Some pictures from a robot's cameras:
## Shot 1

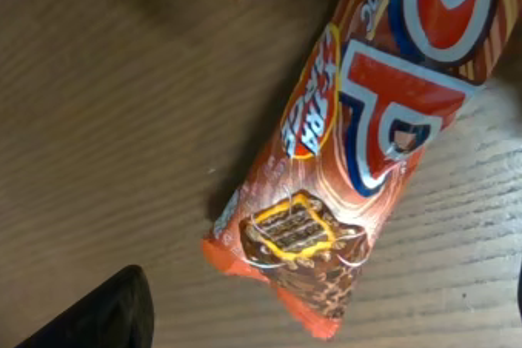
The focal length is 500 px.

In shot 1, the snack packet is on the right.
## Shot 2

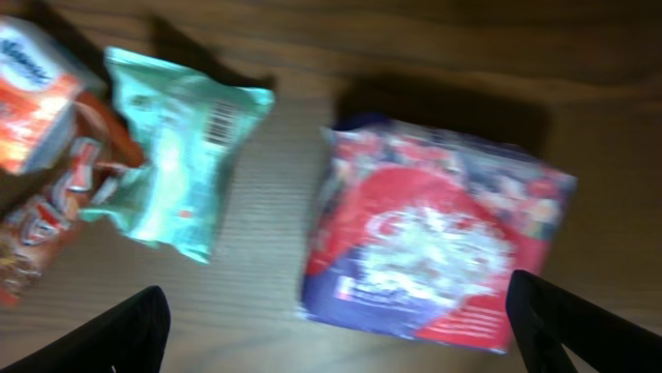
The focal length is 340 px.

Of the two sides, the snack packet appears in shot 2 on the left.
